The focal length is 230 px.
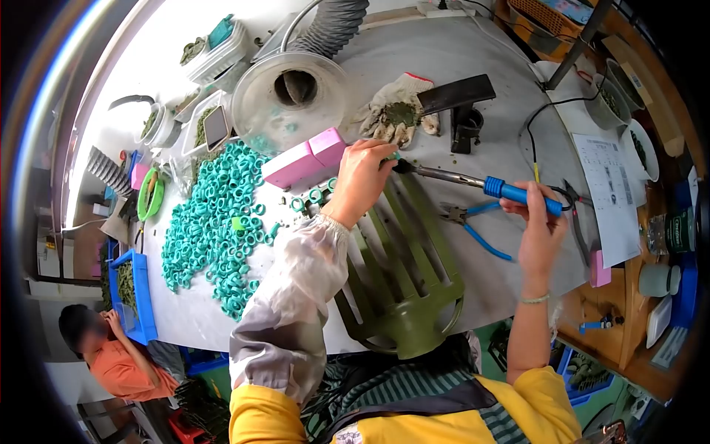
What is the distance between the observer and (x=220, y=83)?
1.630ft

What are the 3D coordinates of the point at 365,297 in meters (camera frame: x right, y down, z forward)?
(0.000, 0.103, 0.356)

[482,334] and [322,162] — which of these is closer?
[322,162]

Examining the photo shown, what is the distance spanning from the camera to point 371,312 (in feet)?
1.128

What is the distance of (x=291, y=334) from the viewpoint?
0.874ft

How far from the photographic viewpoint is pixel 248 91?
11.31 inches

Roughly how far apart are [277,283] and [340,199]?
0.135 meters

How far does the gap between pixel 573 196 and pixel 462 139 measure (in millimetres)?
276

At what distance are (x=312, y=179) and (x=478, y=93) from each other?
355mm

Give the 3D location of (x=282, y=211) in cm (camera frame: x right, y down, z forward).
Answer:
(-17.5, -4.5, 45.1)

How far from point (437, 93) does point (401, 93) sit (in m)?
0.113

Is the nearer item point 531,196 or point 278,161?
point 531,196

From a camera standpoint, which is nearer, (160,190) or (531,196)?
(531,196)

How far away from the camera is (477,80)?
0.908ft

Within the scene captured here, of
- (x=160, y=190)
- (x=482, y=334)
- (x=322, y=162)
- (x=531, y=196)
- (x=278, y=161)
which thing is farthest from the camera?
(x=482, y=334)

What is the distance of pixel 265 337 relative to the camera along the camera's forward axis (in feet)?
0.797

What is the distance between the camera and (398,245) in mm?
387

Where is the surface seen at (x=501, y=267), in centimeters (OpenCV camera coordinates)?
(23.4, 6.0, 34.1)

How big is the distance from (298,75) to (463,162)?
0.447 meters

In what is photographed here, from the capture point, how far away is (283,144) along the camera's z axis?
0.422m

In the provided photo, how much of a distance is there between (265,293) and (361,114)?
38.1 cm

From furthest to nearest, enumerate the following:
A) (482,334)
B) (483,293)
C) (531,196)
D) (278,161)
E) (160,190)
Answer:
(482,334) → (160,190) → (278,161) → (483,293) → (531,196)

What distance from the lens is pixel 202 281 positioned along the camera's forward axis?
1.614 feet
